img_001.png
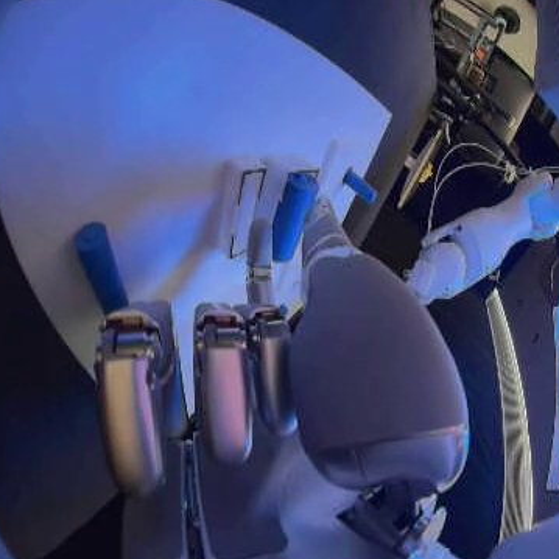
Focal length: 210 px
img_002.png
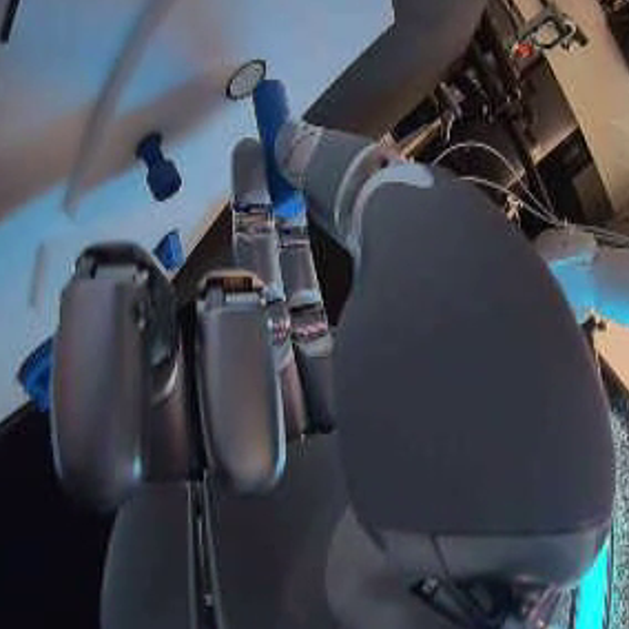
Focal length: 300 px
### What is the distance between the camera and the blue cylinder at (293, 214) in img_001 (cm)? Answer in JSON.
{"result_cm": 14}

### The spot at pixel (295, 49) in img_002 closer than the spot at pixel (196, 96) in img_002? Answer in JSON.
{"result": false}

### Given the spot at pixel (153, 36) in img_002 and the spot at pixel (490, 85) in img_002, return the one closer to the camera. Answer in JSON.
{"result": "spot at pixel (153, 36) in img_002"}

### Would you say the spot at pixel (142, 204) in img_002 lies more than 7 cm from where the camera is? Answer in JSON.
{"result": true}

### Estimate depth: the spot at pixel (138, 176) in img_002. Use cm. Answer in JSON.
{"result_cm": 12}

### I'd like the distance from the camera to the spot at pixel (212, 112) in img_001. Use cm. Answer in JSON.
{"result_cm": 9}

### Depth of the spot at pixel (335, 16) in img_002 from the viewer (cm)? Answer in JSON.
{"result_cm": 13}

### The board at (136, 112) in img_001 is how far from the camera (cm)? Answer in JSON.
{"result_cm": 6}

